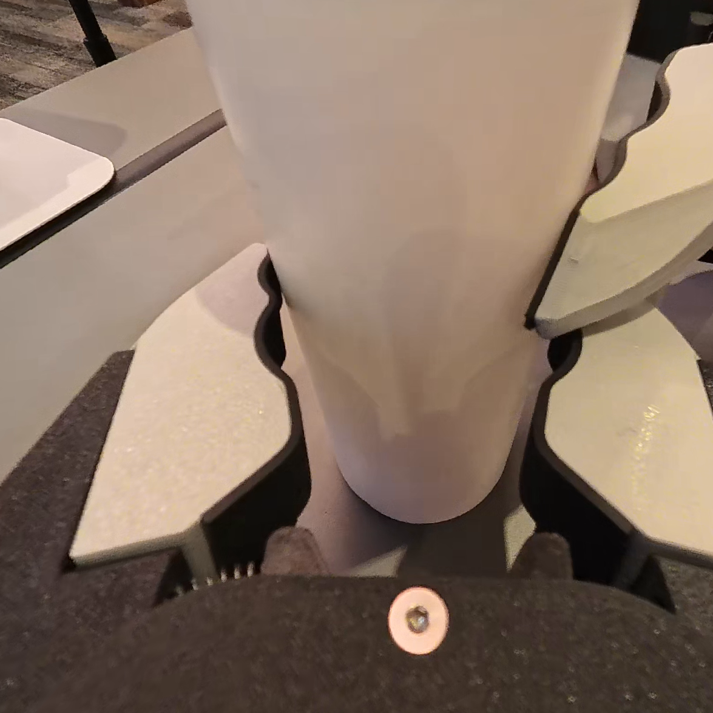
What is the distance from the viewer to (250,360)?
3.60 inches

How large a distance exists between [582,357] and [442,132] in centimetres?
4.9

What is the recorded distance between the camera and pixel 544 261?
0.087m

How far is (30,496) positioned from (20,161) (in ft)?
1.235

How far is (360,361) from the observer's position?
108 mm

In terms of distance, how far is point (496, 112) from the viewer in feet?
0.188

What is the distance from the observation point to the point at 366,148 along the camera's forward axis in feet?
0.208

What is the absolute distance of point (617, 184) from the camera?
0.083 metres

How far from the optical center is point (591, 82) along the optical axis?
0.059 m

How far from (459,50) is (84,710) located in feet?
0.244

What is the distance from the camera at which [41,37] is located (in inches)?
93.01

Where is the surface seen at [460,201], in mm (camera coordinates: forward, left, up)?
(69, -16, 23)

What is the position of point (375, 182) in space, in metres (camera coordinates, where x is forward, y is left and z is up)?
(0.068, -0.003, 0.025)

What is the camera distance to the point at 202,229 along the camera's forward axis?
1.002 feet

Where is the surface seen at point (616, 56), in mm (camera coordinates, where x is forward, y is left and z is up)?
(60, -38, 43)
